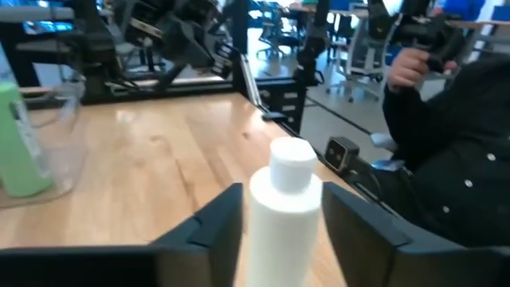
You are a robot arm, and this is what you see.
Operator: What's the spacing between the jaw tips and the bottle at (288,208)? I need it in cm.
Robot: 3.4 centimeters
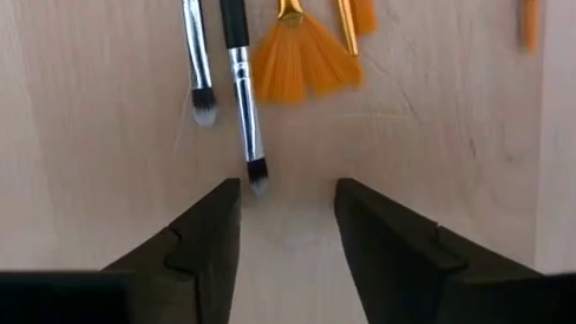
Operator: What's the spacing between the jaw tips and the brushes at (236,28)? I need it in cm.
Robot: 4.8 centimeters
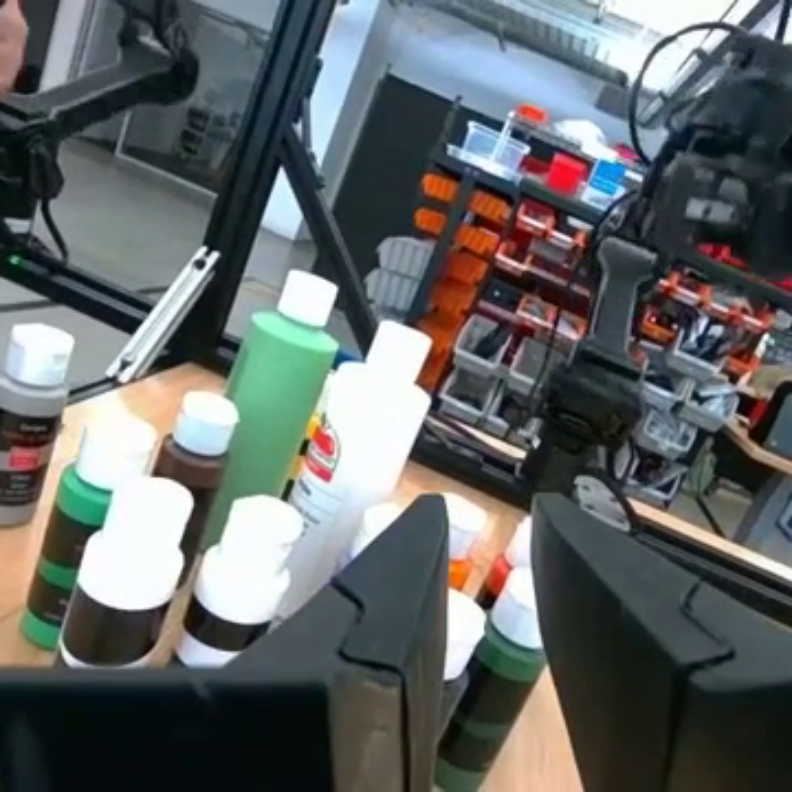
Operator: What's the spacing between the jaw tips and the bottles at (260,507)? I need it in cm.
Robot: 17.6 centimeters
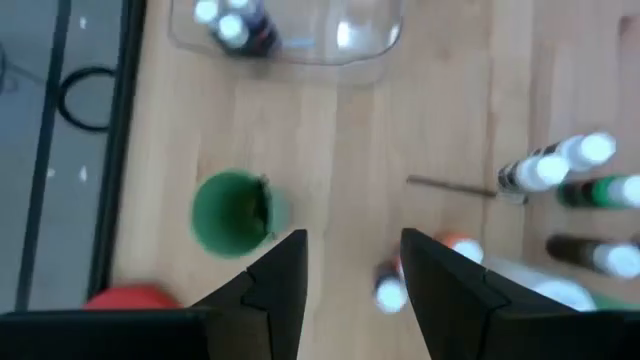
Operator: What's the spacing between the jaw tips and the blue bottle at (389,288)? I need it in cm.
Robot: 21.5 centimeters
